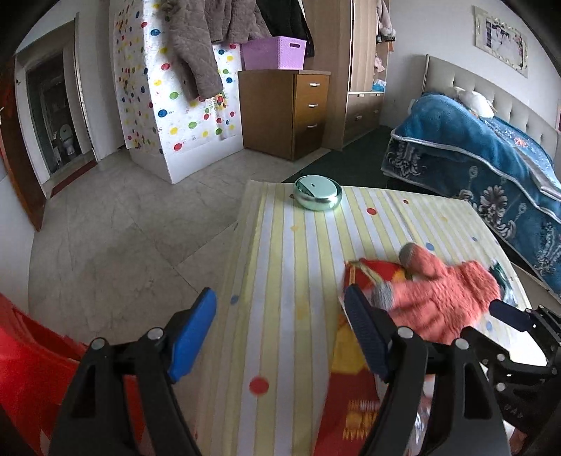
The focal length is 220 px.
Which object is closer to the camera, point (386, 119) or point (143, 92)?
point (143, 92)

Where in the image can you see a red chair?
(31, 350)

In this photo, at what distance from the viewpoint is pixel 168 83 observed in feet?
2.607

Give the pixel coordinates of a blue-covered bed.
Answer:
[491,151]

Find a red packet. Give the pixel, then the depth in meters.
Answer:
(351, 413), 0.113 meters

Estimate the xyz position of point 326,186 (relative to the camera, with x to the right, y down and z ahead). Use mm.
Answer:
(64, -69, 285)

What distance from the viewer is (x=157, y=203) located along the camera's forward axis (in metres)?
1.043

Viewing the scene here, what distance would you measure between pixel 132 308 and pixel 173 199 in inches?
25.31

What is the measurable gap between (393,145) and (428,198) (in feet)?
0.787

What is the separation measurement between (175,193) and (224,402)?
117.8cm

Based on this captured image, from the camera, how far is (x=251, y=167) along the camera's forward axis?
1272 mm

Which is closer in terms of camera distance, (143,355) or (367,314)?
(143,355)

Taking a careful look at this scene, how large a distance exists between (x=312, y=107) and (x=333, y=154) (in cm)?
38.3

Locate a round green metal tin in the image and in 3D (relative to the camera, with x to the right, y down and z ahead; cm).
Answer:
[317, 192], at (5.0, -5.9, 27.8)

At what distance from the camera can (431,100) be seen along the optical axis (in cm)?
33.6

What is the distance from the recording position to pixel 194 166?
121.6 centimetres

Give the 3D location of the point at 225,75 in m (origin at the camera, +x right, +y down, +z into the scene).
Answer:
(-0.336, -0.998, 1.032)

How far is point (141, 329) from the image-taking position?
55.9 cm

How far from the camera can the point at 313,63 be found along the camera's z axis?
3.641 feet

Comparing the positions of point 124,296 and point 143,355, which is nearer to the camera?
point 143,355

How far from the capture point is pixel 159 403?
0.039 meters

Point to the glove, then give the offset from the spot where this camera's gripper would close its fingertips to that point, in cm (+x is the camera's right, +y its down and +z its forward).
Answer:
[445,294], offset (15.9, 2.0, 2.6)
